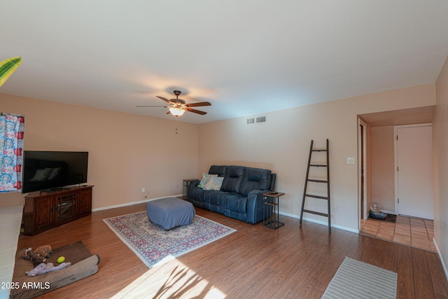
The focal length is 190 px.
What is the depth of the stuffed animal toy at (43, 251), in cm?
248.0
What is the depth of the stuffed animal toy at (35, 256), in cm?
232.4
